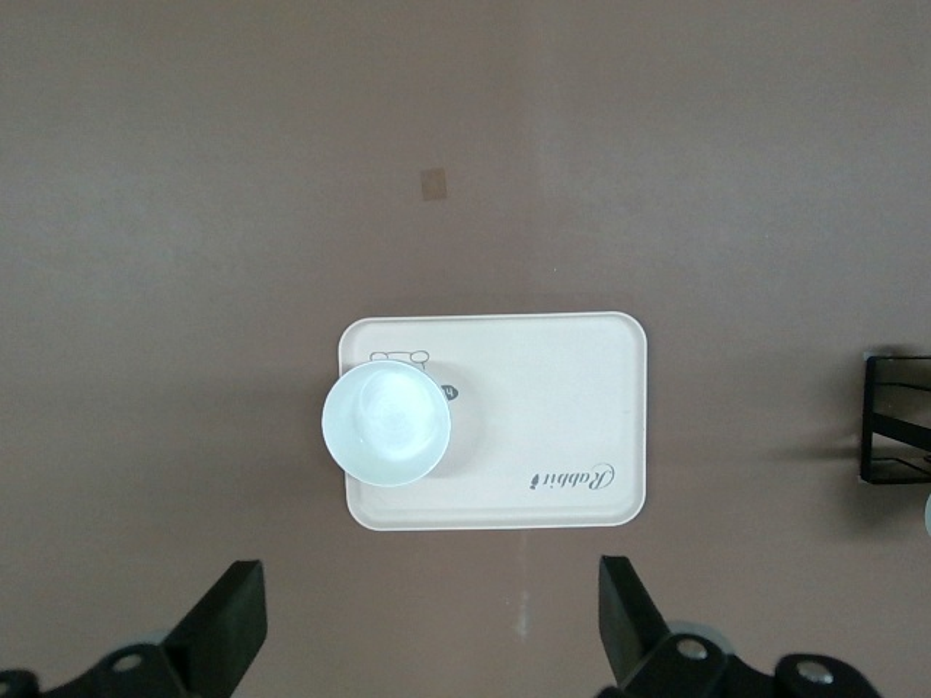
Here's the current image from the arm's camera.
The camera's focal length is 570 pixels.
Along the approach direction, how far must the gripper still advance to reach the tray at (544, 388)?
About 40.7 cm
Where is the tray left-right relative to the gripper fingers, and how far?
Right by 8.5 cm
